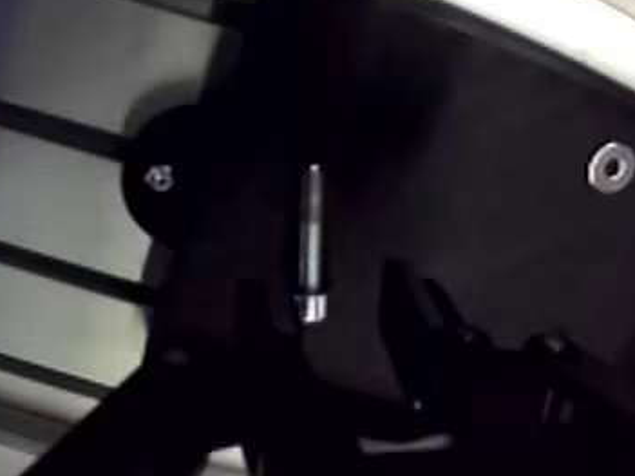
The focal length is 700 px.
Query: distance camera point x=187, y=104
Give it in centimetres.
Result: 19.7
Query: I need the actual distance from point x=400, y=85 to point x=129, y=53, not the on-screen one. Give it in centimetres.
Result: 7.9
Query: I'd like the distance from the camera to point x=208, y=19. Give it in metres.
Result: 0.190
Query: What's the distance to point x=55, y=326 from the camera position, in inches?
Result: 9.2
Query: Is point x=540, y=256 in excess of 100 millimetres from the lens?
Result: yes
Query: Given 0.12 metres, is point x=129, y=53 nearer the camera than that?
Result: no
